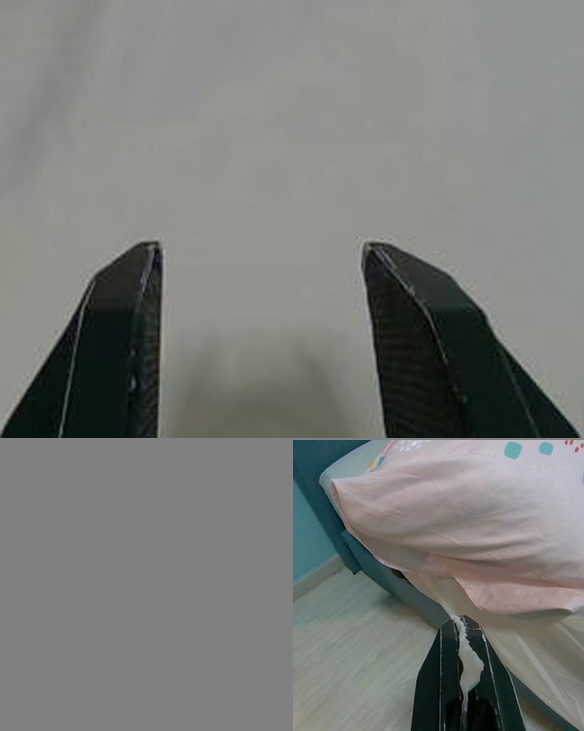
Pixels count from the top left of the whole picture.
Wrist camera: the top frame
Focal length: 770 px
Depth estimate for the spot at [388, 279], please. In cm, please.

Approximately 10.5 cm

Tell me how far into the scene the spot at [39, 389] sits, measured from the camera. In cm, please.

Approximately 7.7 cm

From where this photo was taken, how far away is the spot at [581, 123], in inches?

Approximately 12.2 in

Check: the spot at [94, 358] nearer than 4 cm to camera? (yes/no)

No

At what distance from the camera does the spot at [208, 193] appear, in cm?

Approximately 28.3 cm

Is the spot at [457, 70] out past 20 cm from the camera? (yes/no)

Yes

